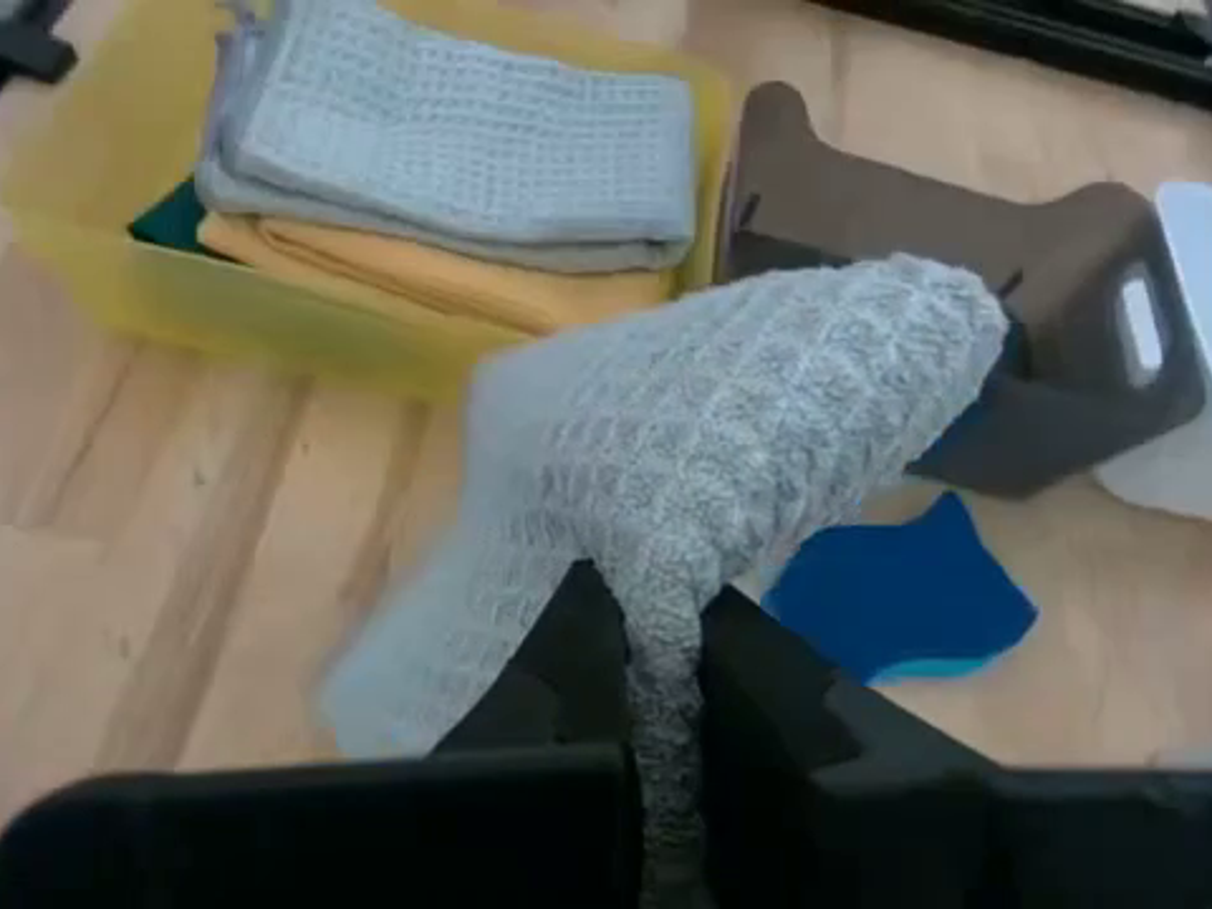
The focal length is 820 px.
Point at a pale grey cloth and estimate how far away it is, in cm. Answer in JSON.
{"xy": [402, 130], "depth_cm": 32.6}
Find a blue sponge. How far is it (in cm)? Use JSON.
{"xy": [900, 597], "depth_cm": 32.0}
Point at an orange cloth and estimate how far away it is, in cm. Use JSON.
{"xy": [531, 301], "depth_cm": 32.5}
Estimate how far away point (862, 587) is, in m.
0.319
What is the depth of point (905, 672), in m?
0.313
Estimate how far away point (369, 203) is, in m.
0.307
